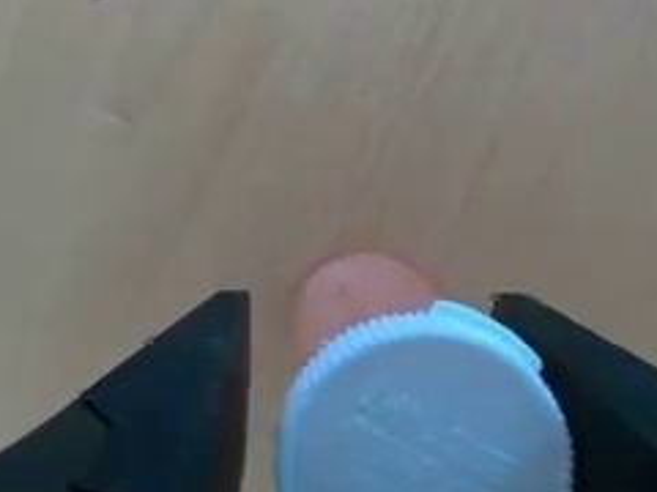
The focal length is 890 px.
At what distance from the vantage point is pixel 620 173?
141 millimetres

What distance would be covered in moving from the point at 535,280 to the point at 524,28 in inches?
1.55

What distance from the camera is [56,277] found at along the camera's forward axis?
13.7 centimetres

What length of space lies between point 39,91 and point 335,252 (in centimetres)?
5.2

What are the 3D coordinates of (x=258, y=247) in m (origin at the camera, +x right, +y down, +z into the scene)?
(-0.011, 0.000, 0.138)

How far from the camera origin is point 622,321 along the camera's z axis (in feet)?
0.472

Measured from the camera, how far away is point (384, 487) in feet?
0.256

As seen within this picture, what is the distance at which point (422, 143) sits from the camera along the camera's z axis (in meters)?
0.138

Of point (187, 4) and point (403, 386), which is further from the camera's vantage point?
point (187, 4)

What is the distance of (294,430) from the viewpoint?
0.254 feet

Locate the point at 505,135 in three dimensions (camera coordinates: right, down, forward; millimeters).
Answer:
(27, -17, 139)

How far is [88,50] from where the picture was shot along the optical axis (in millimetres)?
133

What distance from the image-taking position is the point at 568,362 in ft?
0.284

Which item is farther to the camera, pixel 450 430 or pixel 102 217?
pixel 102 217

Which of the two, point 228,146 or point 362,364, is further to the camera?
point 228,146

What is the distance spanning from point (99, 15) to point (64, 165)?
0.024 m

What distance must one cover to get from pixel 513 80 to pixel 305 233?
0.040m
